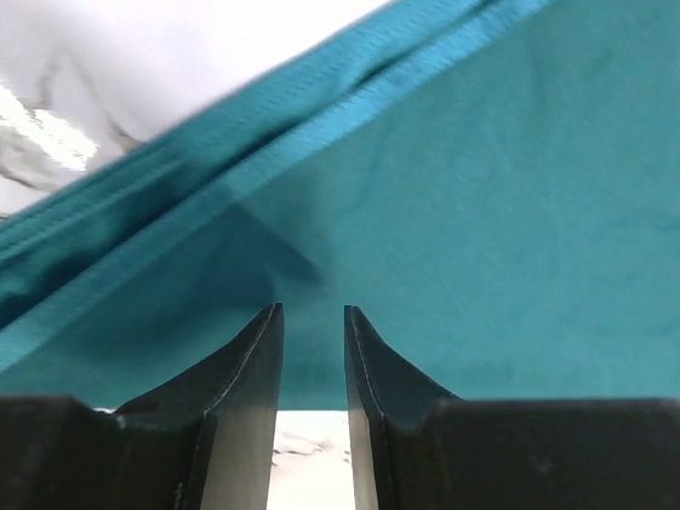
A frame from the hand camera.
Please identify which of point (432, 355) and point (601, 26) is nearest the camera.
Answer:
Point (601, 26)
From the camera's point of view, which is nearer: point (200, 284) or point (100, 440)?
Answer:
Point (100, 440)
What margin of depth does point (112, 364) have over point (260, 40), in centimetres?
Answer:
2.3 cm
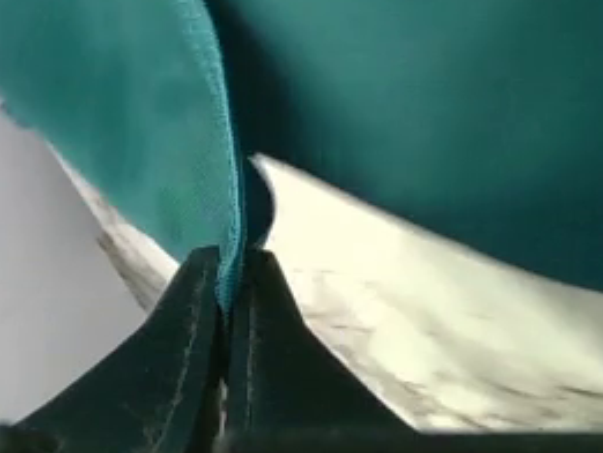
Please identify which of point (486, 183) and point (243, 33) is nearest the camera.
Answer:
Point (486, 183)
From the camera's point of view, which is nearer: point (3, 278) or point (306, 93)?
Answer:
Point (306, 93)
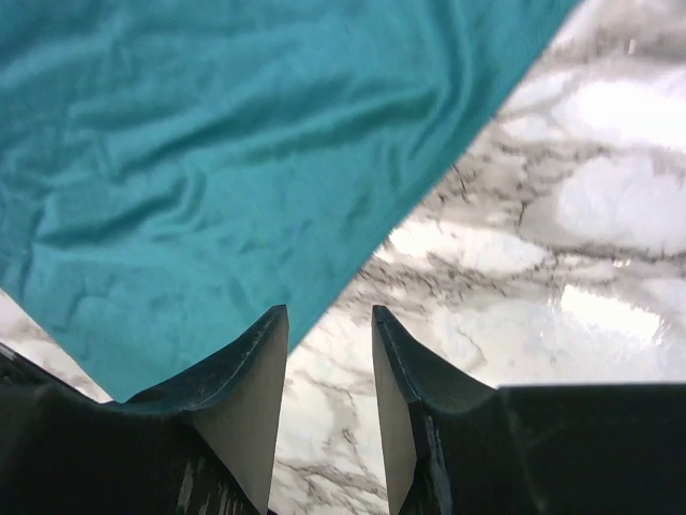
Please identify which of point (635, 132) and point (273, 28) is nearest the camera.
Answer:
Point (635, 132)
From the camera's point of view, which is nearer: point (485, 218) or point (174, 74)?
Answer:
Point (485, 218)
